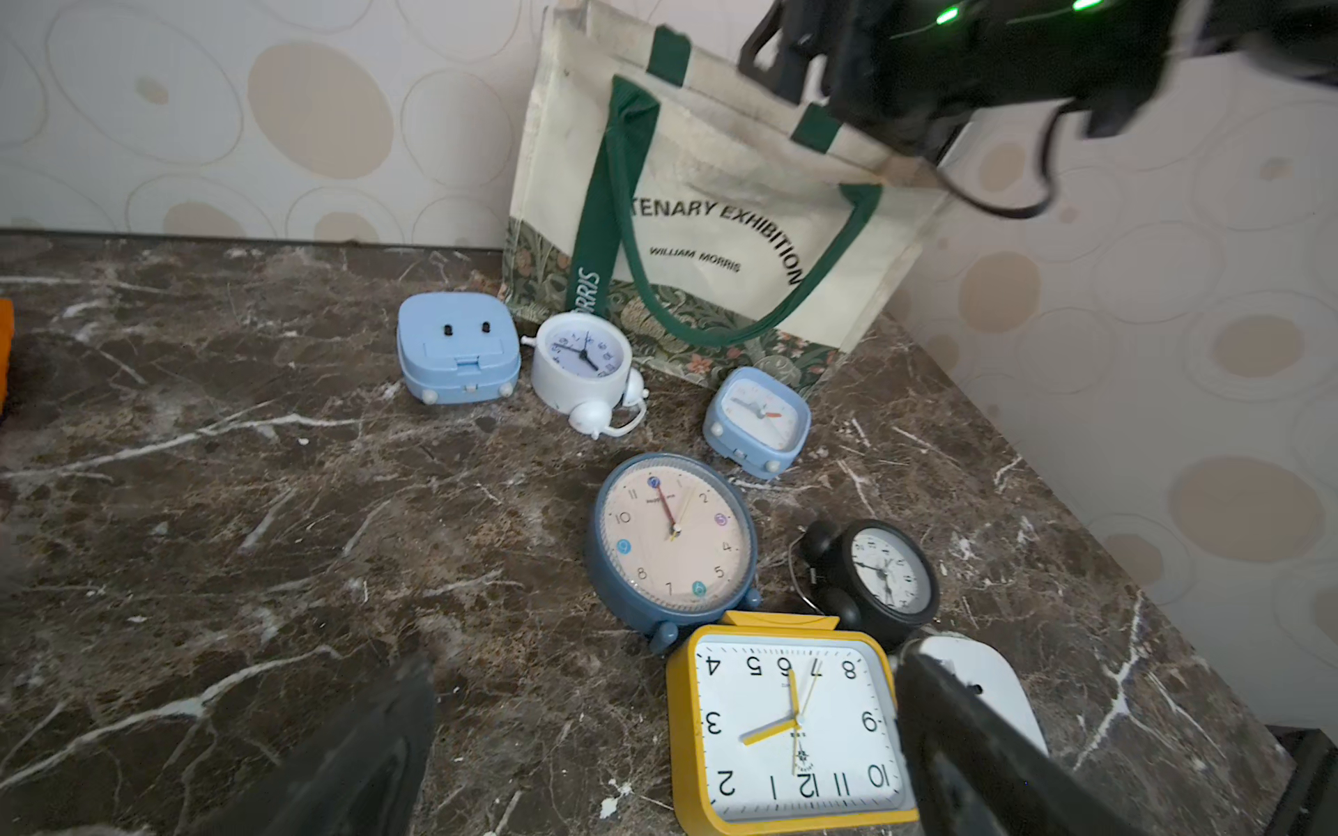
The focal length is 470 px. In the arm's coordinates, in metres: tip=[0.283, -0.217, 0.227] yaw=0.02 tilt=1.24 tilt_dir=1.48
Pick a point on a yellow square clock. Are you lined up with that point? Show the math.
Yellow square clock: at (789, 723)
Going straight down, the gripper lands at: (534, 809)
Offset right in the image ≈ 0.141 m
Offset up in the image ≈ 0.039 m
Image right, in the arm's axes = (cos(yaw), sin(yaw)) = (cos(0.02), sin(0.02)) = (1.000, 0.020)
Image up, in the arm's axes = (-sin(yaw), cos(yaw)) = (-0.020, 1.000)
Move = offset right * image right + offset up * image up = 0.141 * (1.000, 0.020) + 0.039 * (-0.020, 1.000) = (0.140, 0.042) m
Goal = tip + move = (0.283, -0.217) + (0.140, 0.042) = (0.423, -0.175) m
Distance to move = sqrt(0.140^2 + 0.042^2) = 0.146 m
Lined up (within 0.02 m)? 0.146 >= 0.02, so no
